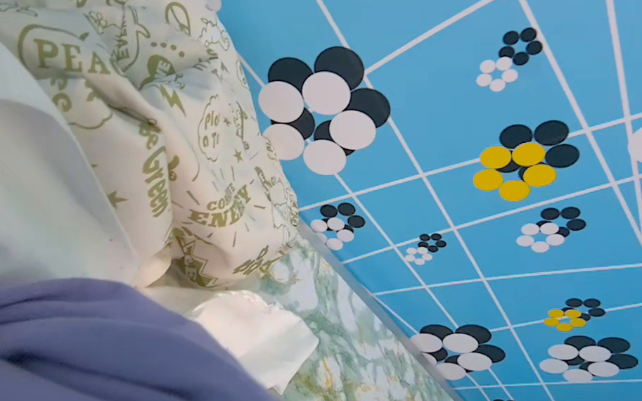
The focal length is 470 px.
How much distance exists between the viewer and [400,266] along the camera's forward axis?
734 mm

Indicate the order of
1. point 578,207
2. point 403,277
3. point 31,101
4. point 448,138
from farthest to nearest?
point 403,277
point 578,207
point 448,138
point 31,101

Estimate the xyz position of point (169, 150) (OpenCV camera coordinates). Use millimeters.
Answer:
(-87, -27, 260)

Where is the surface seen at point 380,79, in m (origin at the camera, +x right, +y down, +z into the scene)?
(0.063, -0.127, 0.524)

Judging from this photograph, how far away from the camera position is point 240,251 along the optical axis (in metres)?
0.345

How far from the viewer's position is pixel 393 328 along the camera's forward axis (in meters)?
0.804

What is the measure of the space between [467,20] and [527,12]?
5.1 cm

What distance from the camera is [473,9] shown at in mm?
454

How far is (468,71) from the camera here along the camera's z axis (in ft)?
1.642

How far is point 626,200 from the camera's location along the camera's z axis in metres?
0.582

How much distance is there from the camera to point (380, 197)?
644 mm

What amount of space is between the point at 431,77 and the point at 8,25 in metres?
0.408

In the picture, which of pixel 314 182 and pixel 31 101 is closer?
pixel 31 101

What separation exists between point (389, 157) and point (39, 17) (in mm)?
441

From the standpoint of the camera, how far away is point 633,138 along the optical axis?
0.525m

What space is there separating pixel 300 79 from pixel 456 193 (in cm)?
24.2

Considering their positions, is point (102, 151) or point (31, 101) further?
point (102, 151)

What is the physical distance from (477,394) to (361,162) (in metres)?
0.566

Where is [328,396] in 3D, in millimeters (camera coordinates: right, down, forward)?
(6, 223, 601)

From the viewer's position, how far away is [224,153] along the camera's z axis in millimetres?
327

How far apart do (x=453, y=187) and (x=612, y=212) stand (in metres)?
0.180

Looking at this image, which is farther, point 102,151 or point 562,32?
point 562,32

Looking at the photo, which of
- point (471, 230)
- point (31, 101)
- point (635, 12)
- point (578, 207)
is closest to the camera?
point (31, 101)
